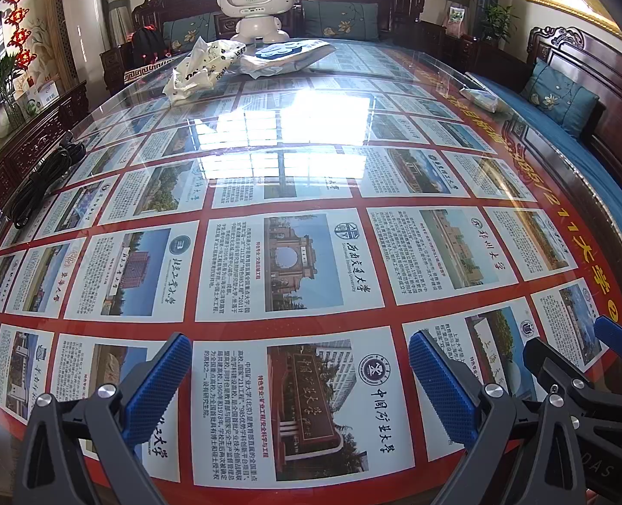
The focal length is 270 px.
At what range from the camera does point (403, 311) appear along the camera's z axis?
0.13m

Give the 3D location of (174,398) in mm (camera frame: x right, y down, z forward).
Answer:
(-61, 66, 95)

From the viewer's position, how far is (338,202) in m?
0.17

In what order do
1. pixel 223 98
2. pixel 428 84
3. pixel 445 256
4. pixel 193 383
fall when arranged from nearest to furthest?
pixel 193 383, pixel 445 256, pixel 223 98, pixel 428 84

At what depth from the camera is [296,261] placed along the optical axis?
144 millimetres

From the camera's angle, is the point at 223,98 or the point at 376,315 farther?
the point at 223,98

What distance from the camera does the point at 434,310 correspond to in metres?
0.13

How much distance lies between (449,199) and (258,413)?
19.0 centimetres

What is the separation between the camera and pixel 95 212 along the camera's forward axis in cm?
16.8

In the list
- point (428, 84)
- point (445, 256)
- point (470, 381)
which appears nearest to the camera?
point (470, 381)

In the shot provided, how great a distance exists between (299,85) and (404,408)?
15.63 inches

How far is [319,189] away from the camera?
181 mm

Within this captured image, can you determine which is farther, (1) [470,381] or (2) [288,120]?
(2) [288,120]

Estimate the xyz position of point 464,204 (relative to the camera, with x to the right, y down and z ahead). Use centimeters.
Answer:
(12.0, -3.8, 18.0)

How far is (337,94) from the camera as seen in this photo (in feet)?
1.01

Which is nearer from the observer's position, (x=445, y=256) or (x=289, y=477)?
(x=289, y=477)

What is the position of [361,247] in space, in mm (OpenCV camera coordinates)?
(29, -3, 151)

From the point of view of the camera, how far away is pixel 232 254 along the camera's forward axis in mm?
145

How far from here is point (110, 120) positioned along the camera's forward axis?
312mm

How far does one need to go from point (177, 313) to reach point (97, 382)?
0.208ft

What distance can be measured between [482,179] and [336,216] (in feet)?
0.51

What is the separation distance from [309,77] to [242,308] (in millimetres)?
391

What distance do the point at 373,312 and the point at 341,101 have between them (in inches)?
10.74
